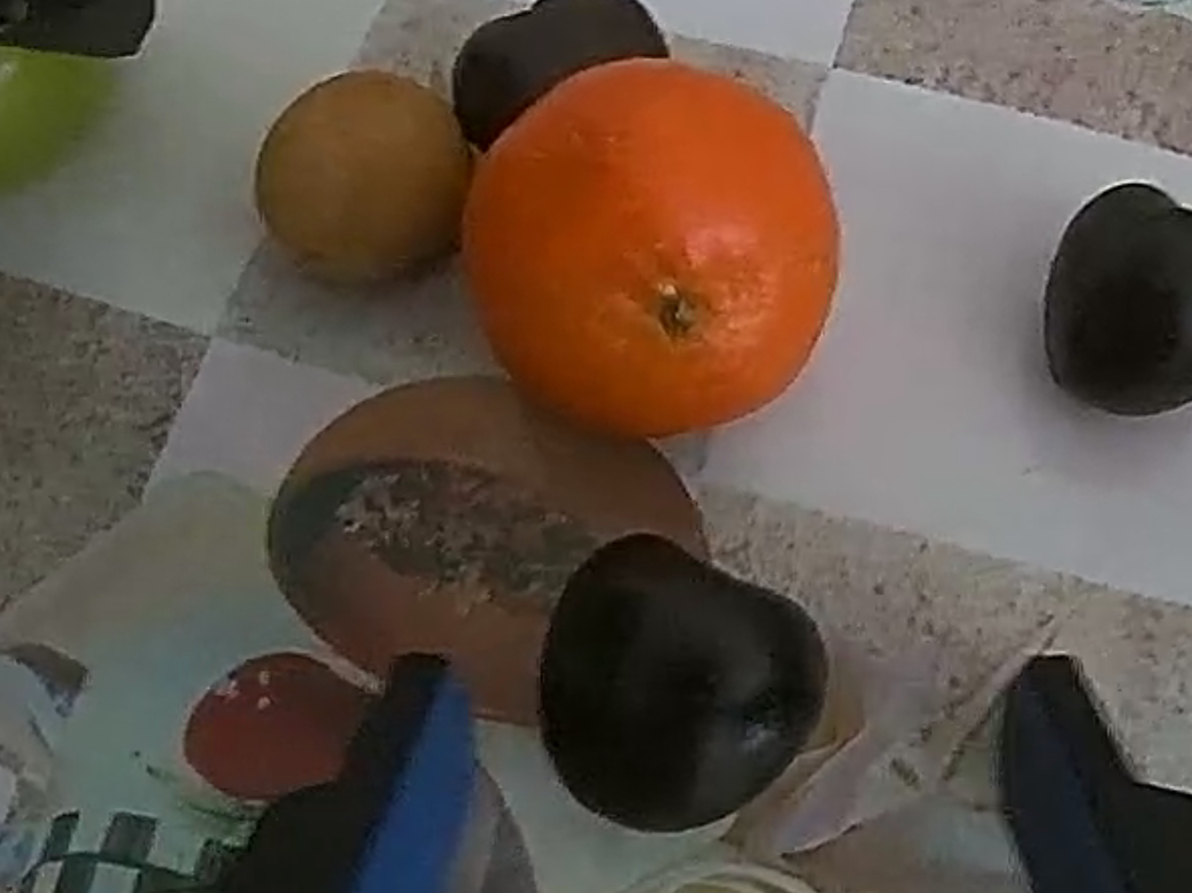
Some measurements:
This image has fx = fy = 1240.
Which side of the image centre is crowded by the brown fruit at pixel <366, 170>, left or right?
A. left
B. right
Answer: A. left
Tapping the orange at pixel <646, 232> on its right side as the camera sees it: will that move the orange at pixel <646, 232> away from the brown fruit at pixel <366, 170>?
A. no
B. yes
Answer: A. no
